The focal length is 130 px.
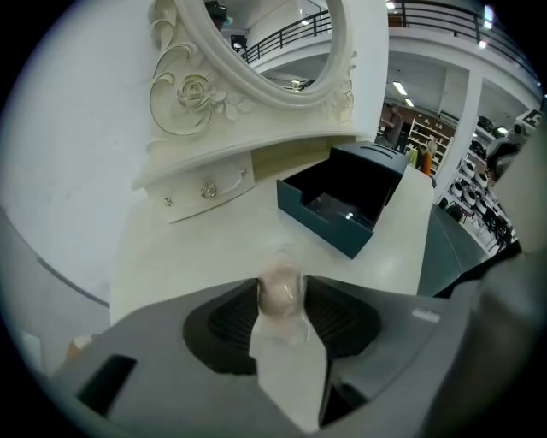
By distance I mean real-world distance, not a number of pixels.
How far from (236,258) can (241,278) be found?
26 mm

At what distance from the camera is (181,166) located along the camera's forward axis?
14.4cm

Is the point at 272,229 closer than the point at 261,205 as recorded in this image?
Yes

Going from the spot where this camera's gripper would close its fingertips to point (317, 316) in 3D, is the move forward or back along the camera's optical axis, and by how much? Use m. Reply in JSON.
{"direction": "back", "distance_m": 0.035}

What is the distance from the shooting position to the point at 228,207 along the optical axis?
0.213m

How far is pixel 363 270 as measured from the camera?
131mm

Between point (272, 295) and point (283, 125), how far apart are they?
0.376m

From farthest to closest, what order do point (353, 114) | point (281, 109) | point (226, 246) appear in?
1. point (353, 114)
2. point (281, 109)
3. point (226, 246)

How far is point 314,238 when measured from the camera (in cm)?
16.6

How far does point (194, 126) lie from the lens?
196mm

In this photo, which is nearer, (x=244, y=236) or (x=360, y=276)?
(x=360, y=276)

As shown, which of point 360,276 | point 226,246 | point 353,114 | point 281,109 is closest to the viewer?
point 360,276

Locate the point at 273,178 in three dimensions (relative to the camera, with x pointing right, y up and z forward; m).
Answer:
(-0.007, 0.088, 0.277)

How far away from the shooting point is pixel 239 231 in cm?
17.7

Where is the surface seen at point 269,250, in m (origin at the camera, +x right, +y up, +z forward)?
(-0.008, -0.039, 0.156)

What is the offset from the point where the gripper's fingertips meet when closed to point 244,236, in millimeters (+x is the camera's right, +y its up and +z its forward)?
(-52, 29, 60)

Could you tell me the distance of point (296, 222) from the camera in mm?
185

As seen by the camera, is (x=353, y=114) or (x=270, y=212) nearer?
(x=270, y=212)

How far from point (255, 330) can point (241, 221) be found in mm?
139

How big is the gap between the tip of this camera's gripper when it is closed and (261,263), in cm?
4.3

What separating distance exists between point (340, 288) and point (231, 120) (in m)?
0.333

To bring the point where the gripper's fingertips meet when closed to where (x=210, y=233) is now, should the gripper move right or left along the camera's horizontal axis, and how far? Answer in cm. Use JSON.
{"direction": "left", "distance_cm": 10.3}

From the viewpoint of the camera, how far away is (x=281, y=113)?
0.283 m

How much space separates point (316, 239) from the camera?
164 mm

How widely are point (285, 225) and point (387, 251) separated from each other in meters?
0.154

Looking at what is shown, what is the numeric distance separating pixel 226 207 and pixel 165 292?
15.4cm

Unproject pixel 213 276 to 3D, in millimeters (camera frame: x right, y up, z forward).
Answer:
(-71, -66, 131)
